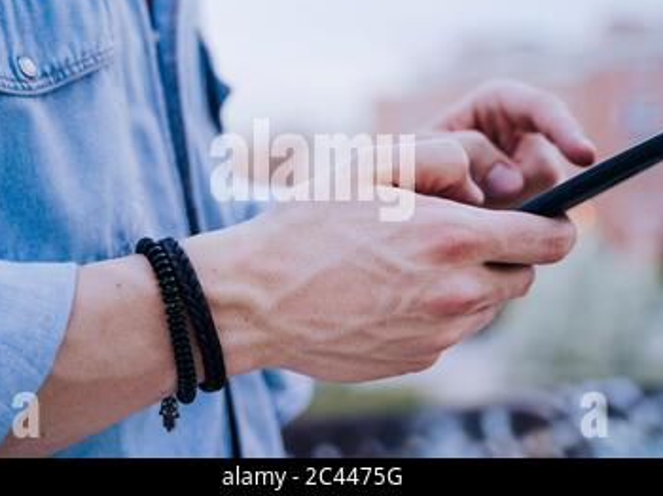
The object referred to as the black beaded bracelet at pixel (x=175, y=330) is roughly 0.072 metres long.
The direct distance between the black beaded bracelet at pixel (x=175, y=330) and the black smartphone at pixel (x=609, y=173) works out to 0.190 metres.
